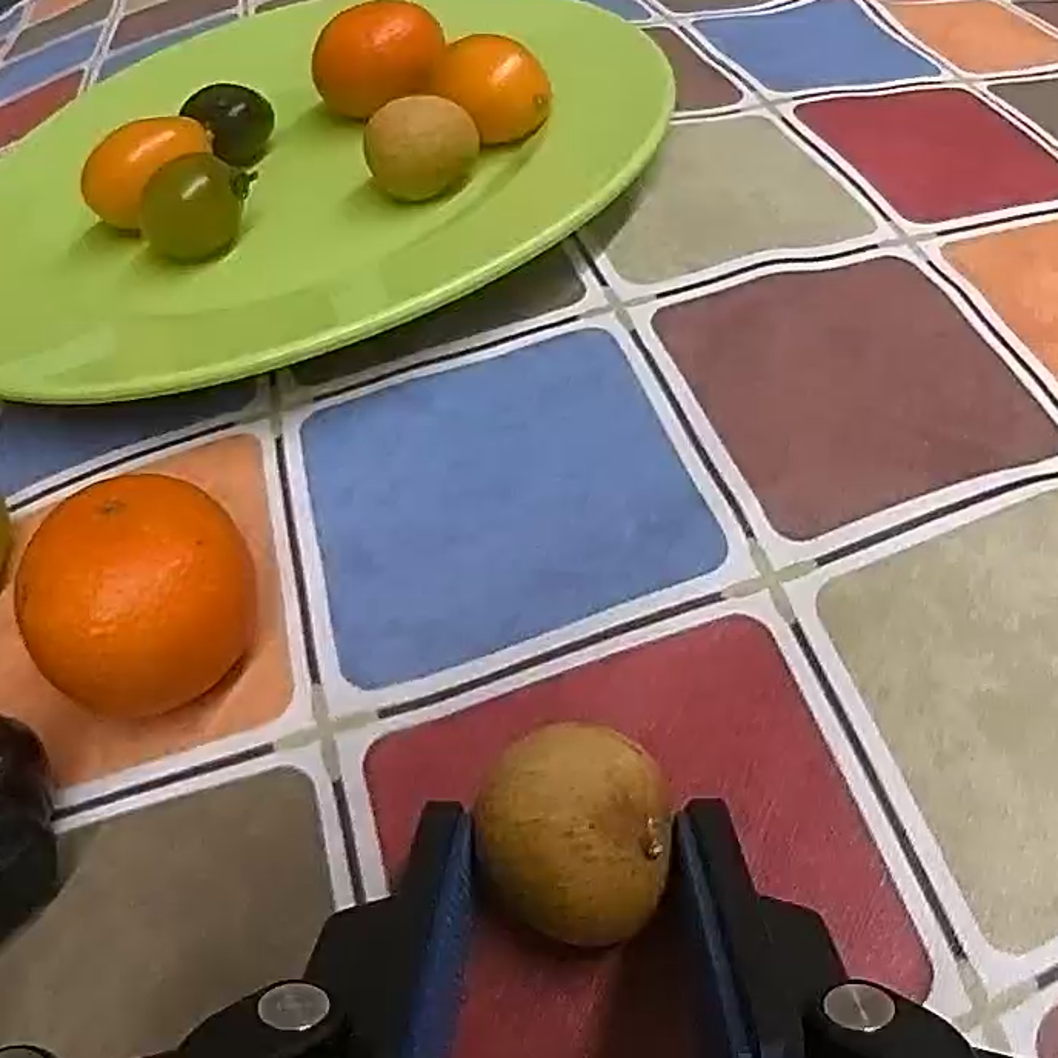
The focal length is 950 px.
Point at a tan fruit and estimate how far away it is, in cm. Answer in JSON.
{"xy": [571, 814], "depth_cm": 10.9}
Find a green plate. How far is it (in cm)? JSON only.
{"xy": [33, 300], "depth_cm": 21.2}
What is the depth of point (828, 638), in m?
0.148
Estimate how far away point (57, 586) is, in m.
0.127
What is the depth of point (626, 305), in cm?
20.0
